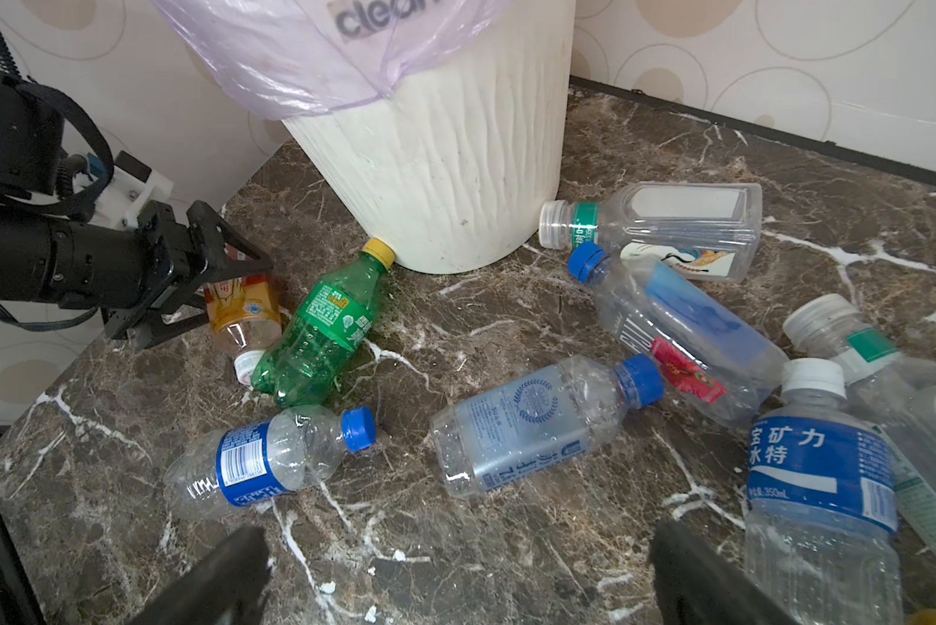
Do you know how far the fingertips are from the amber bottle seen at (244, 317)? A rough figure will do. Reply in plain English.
The Euclidean distance from the gripper fingertips to the amber bottle seen at (244, 317) is 33 cm.

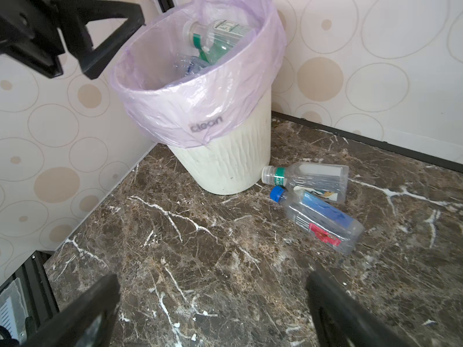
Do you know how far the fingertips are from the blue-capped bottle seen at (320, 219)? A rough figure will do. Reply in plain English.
The Euclidean distance from the gripper fingertips to the blue-capped bottle seen at (320, 219) is 31 cm.

